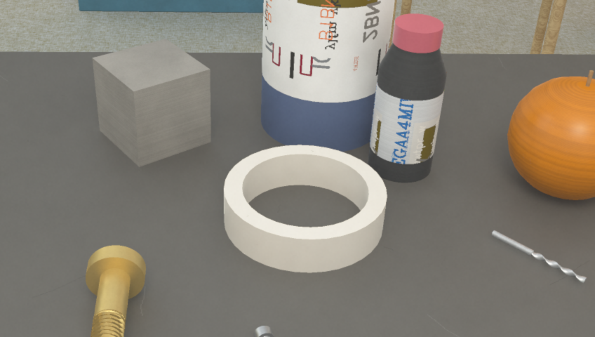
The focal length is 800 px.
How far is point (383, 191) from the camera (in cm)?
48.3
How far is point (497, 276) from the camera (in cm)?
45.9
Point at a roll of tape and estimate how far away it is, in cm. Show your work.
Pixel: (304, 241)
Opposite edges: (224, 208), (384, 208)
Apparent span = 384 - 224 = 160 px
Physical span: about 9.4 cm
Distance from the camera = focal length * physical span / apparent span = 800 * 9.4 / 160 = 47.0 cm
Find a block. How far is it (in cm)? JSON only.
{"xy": [153, 100], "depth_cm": 51.6}
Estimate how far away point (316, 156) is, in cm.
51.3
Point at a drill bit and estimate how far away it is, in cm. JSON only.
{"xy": [536, 255], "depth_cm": 47.3}
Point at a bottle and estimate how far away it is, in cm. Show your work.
Pixel: (408, 100)
Opposite edges: (395, 181), (421, 14)
Apparent span = sqrt((421 - 395)^2 + (181 - 14)^2) = 169 px
Physical span: about 11.0 cm
Distance from the camera = focal length * physical span / apparent span = 800 * 11.0 / 169 = 52.1 cm
